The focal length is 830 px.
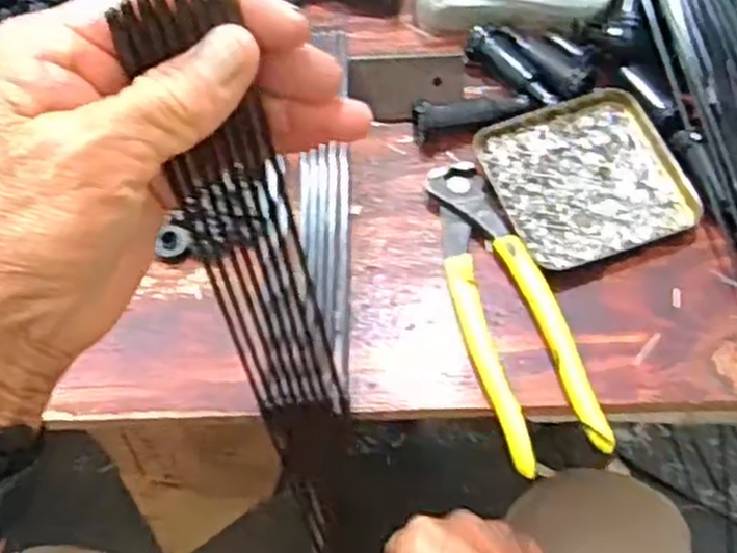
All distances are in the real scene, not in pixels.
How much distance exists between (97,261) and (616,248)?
0.932 feet

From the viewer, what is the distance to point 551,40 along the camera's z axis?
49.0cm

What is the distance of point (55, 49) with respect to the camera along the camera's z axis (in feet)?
0.753

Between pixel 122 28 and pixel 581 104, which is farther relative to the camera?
pixel 581 104

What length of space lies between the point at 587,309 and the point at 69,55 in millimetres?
277

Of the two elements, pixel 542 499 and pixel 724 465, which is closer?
pixel 542 499

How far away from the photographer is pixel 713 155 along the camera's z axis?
42.8 cm

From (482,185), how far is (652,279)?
102mm

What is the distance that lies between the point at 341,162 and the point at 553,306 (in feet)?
0.441

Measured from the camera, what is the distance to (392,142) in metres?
0.474

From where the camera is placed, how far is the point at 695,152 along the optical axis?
0.432 meters

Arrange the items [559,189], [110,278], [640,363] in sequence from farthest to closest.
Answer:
[559,189] → [640,363] → [110,278]

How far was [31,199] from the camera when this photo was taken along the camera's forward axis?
0.219 m

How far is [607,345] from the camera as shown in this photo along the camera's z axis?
15.97 inches

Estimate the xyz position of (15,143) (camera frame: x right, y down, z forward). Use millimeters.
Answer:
(-93, -35, 220)

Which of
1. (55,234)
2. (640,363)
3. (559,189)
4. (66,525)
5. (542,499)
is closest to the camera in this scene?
(55,234)

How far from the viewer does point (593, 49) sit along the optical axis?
47.5cm

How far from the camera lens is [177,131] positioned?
0.236 meters

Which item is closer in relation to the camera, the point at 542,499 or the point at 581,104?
the point at 581,104

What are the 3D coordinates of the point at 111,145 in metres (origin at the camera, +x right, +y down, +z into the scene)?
(-0.068, -0.035, 0.221)

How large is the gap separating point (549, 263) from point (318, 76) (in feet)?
0.675

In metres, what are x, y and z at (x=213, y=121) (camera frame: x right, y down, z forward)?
(-0.045, -0.046, 0.244)

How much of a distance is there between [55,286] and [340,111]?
10.3 cm
